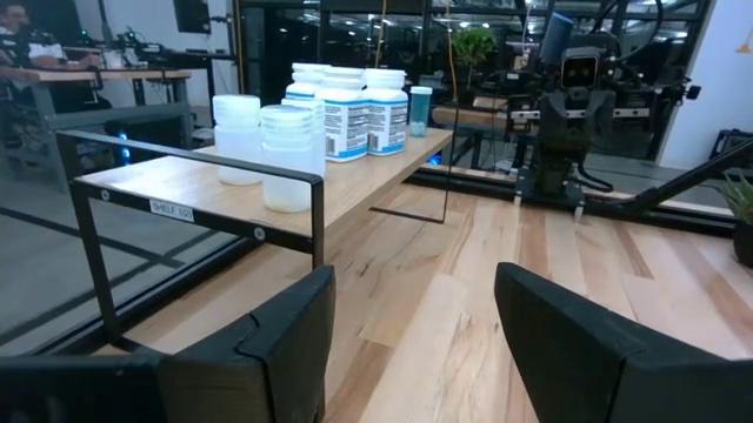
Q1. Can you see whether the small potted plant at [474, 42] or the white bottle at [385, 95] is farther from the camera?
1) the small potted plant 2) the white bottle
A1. 1)

